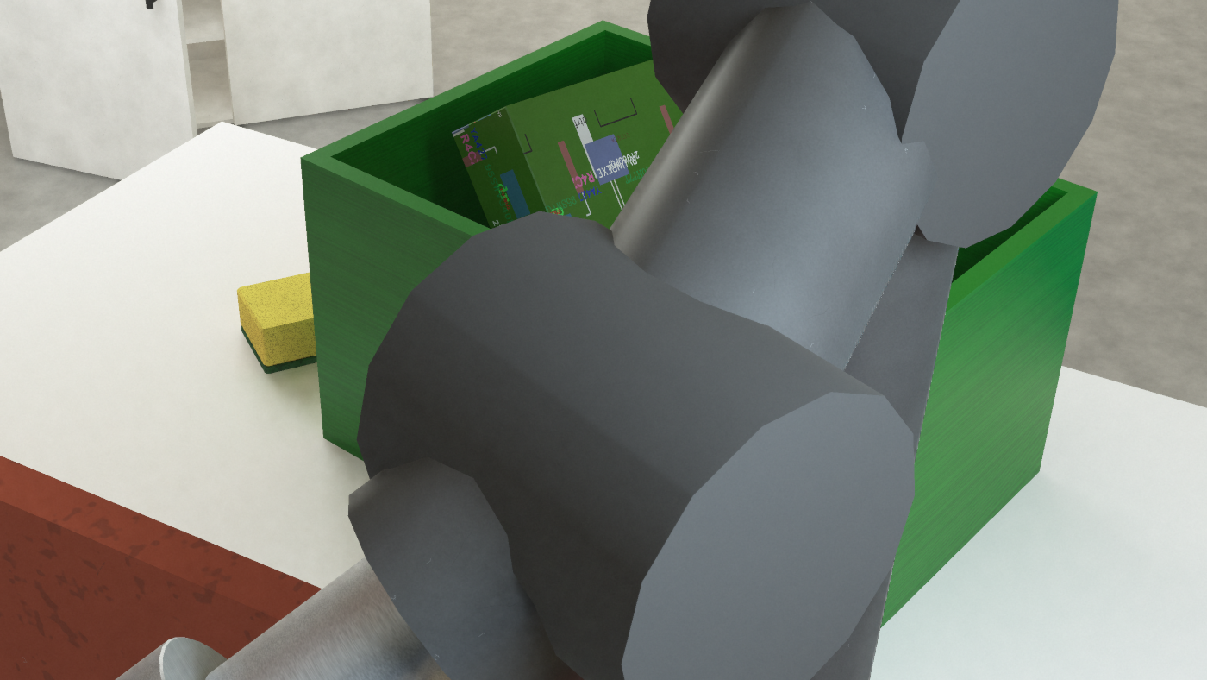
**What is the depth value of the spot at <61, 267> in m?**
roughly 1.37 meters

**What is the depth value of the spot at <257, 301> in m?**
roughly 1.27 meters

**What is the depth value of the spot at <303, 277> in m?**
roughly 1.30 meters

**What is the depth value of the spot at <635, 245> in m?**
roughly 0.49 meters

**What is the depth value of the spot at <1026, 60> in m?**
roughly 0.55 meters

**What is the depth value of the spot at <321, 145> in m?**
roughly 3.02 meters

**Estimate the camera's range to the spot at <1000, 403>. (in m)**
roughly 1.06 meters

